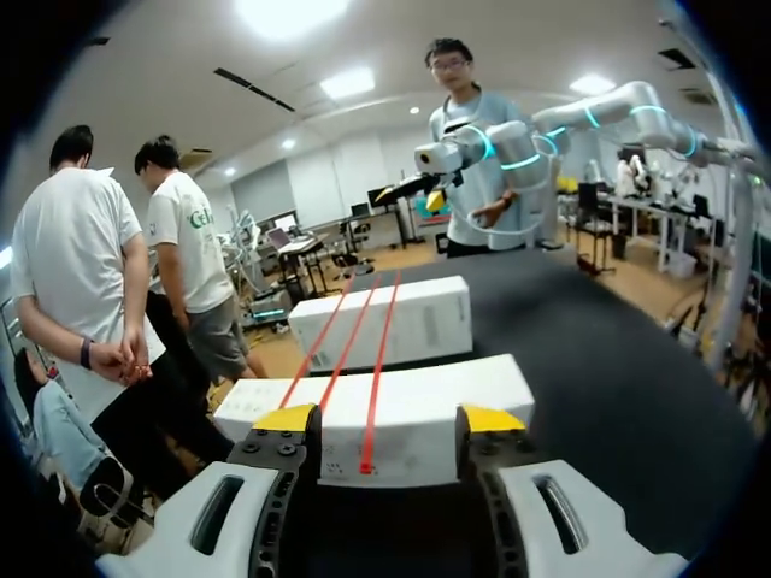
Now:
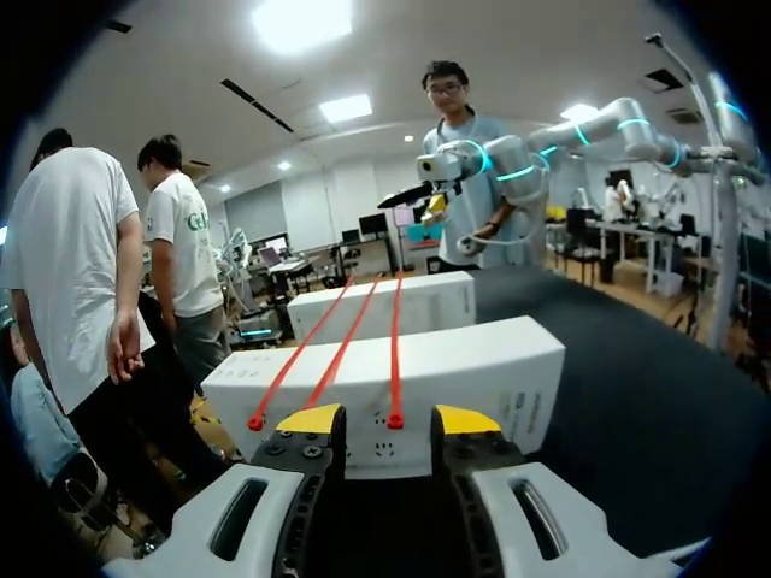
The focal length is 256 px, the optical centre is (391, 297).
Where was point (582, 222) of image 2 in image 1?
[594, 196]
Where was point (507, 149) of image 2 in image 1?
[511, 138]
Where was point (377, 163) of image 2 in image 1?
[384, 135]
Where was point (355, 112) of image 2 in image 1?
[358, 87]
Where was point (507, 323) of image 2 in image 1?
[486, 363]
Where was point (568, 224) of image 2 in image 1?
[579, 198]
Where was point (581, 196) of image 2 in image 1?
[593, 169]
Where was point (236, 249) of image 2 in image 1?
[245, 230]
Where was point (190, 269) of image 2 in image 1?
[197, 266]
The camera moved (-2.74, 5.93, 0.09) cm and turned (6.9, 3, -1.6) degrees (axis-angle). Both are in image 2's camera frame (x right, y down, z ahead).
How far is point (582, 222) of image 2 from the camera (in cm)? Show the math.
Match in image 1: (594, 196)
Lens distortion: too large to triangulate
Depth by eye: about 214.2 cm
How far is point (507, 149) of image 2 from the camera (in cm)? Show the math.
Match in image 1: (511, 138)
Lens distortion: too large to triangulate
Depth by eye: about 48.6 cm
